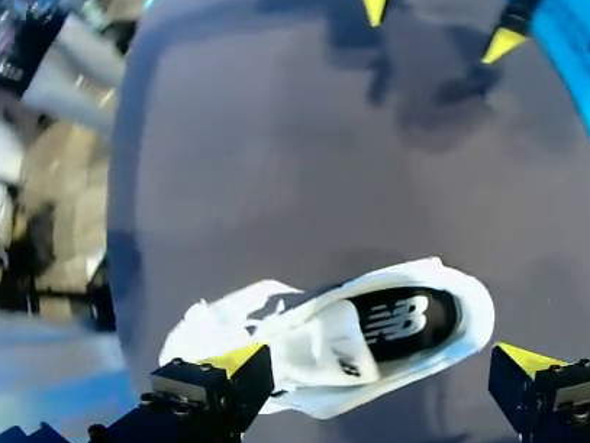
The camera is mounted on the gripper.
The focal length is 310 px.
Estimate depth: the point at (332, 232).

28.6 centimetres, roughly.

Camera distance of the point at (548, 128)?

Estimated at 24.9 centimetres.

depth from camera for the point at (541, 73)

About 26.4 centimetres from the camera.

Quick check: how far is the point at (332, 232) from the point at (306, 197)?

The distance is about 4.4 centimetres.

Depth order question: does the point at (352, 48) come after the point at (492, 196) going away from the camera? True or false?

True

